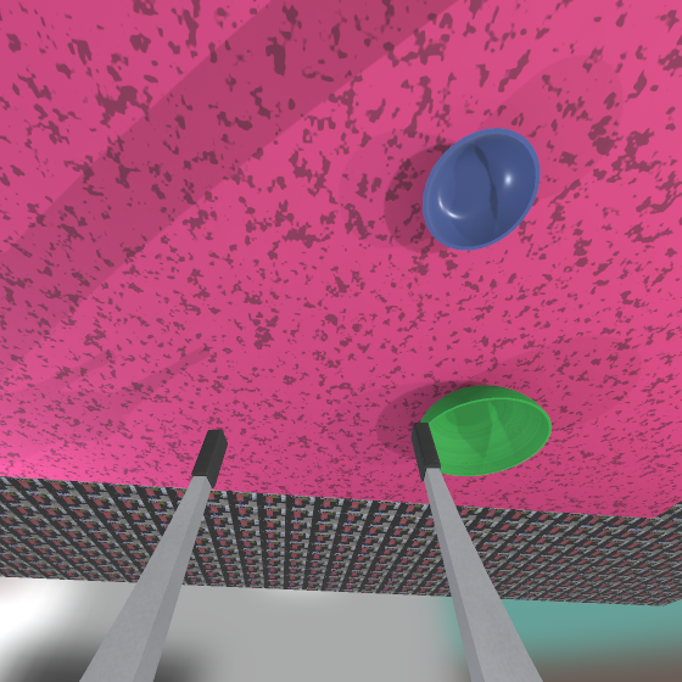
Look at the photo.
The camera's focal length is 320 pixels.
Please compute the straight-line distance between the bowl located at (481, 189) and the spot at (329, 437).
34.5cm

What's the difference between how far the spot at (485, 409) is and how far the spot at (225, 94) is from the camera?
18.7cm

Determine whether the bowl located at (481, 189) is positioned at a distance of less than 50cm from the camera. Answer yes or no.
yes

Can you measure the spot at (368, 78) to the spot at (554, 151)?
14.4cm

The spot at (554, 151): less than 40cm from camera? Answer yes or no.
yes

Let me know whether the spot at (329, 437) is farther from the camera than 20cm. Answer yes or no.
yes

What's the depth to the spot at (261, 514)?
250.3cm

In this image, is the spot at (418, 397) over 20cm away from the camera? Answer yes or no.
yes

